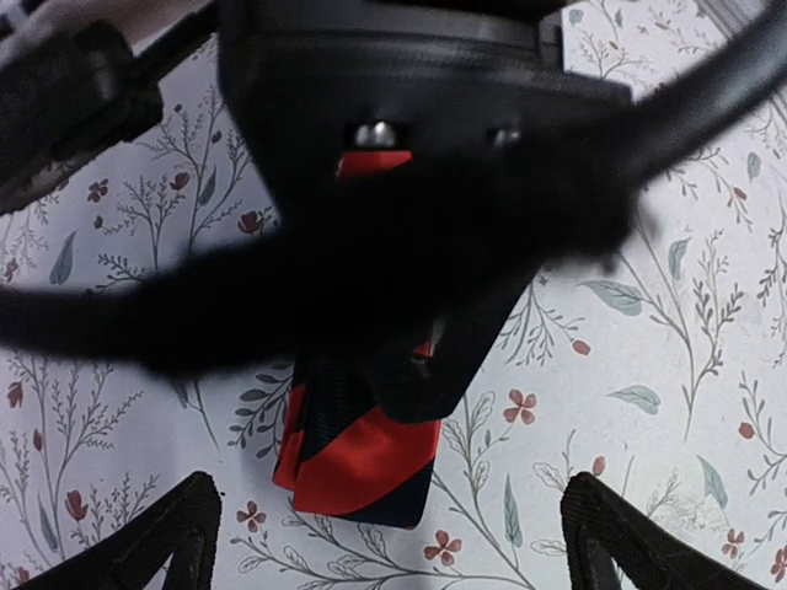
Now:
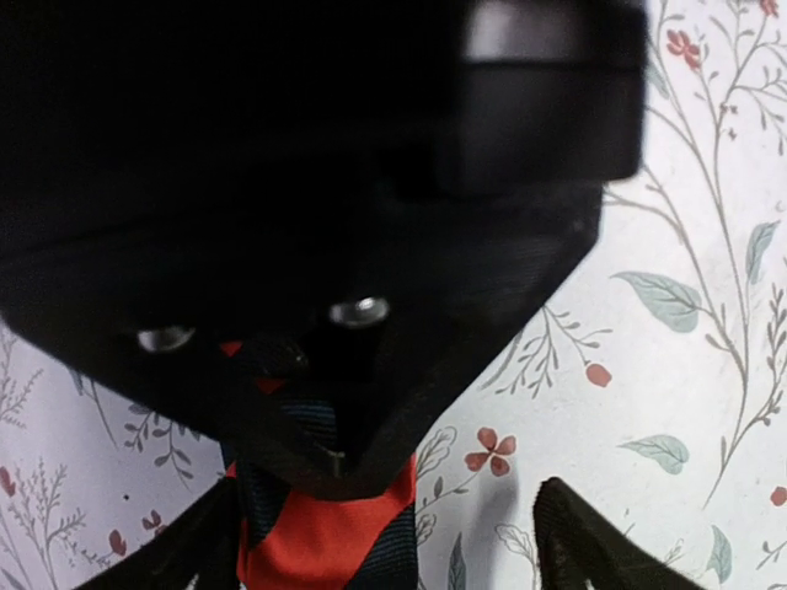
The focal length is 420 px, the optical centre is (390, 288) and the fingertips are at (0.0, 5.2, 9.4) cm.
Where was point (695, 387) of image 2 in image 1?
[651, 351]
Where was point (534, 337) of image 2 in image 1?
[534, 326]
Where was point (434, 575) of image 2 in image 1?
[493, 515]
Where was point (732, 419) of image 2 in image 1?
[686, 372]
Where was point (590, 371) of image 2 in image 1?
[576, 345]
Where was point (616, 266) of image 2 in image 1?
[580, 278]
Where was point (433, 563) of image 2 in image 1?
[491, 503]
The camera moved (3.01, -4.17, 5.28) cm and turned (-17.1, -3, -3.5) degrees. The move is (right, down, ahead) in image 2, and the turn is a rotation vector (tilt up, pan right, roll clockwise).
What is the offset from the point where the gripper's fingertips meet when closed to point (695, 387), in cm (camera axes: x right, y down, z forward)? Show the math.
Same point in image 1: (651, 351)
Lens distortion: large, but it has little effect on this depth
Without the rotation = (651, 351) rotated by (17.1, 3, 3.5) degrees = (680, 242)
Disparity in y = 242 - 387 = -145 px
Pixels from centre = 242 - 288 = -46 px
Depth = (focal length * move down - pixels from centre * move ahead) / disparity = (420 * (-4.17) - (-46) * 5.28) / (-145) = (-1751.4 - (-242.88)) / (-145) = -1508.52 / (-145) = 10.4 cm
Right of the camera ~ 9.5 cm
Down from the camera ~ 3.1 cm
From the fingertips = (right, down, depth) - fingertips = (9.5, 3.1, 10.4) - (0.0, 5.2, 9.4) = (9.5, -2.1, 1.0) cm
Between the fingers? no
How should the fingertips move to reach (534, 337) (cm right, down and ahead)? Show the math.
Same point in image 1: (534, 326)
Lens distortion: small
Without the rotation = (534, 326) rotated by (17.1, 3, 3.5) degrees = (563, 209)
Disparity in y = 209 - 337 = -128 px
Pixels from centre = 209 - 288 = -79 px
Depth = (focal length * move down - pixels from centre * move ahead) / disparity = (420 * (-4.17) - (-79) * 5.28) / (-128) = (-1751.4 - (-417.12)) / (-128) = -1334.28 / (-128) = 10.4 cm
Right of the camera ~ 3.7 cm
Down from the camera ~ 1.3 cm
From the fingertips = (right, down, depth) - fingertips = (3.7, 1.3, 10.4) - (0.0, 5.2, 9.4) = (3.7, -3.9, 1.0) cm
Between the fingers? no
